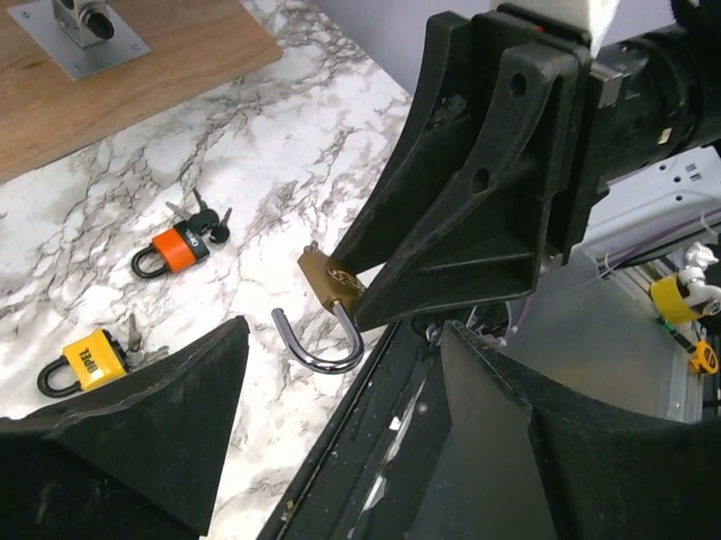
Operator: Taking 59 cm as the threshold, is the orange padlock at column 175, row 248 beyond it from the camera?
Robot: nope
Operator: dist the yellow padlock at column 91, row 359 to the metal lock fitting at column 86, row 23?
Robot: 35.3 cm
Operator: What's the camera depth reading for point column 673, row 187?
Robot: 42.2 cm
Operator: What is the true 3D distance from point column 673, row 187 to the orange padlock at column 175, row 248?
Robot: 49.7 cm
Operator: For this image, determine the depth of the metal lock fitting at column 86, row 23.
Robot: 45.9 cm
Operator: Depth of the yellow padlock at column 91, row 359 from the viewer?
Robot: 37.9 cm
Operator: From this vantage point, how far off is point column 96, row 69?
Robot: 48.6 cm
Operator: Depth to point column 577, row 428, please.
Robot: 6.1 cm
